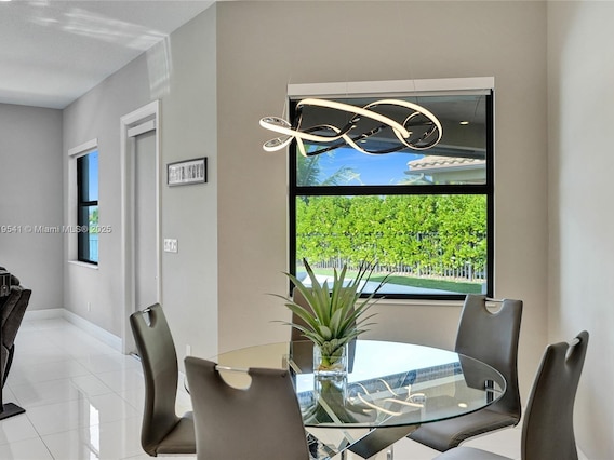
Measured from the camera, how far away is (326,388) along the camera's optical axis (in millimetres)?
1988

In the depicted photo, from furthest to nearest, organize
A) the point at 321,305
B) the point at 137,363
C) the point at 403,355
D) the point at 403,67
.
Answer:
the point at 137,363, the point at 403,67, the point at 403,355, the point at 321,305

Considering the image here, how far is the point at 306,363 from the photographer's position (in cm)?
240

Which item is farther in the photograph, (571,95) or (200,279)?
(200,279)

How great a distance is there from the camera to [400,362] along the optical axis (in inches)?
92.8

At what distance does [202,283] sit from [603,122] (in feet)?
9.14

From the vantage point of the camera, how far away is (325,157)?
3498 millimetres

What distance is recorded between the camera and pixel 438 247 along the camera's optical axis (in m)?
3.33

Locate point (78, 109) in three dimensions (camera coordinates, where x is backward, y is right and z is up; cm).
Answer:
(-627, -287, 151)

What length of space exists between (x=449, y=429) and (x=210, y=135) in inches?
100

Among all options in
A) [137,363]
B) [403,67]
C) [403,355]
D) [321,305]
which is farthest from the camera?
[137,363]

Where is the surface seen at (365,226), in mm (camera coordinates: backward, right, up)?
(-3432, 411, 26)

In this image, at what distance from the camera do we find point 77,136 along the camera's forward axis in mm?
6330

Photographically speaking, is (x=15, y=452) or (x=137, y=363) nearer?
(x=15, y=452)

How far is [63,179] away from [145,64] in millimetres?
3065

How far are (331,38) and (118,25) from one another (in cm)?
179

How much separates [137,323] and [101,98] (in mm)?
4265

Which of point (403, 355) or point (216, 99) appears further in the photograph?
point (216, 99)

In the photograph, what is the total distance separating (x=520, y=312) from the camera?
2436 mm

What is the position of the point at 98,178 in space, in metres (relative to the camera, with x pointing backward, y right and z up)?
(-5.67, -2.36, 0.58)

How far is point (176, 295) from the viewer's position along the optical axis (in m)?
4.10

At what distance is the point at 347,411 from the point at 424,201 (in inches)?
75.2

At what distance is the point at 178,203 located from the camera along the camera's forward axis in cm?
406
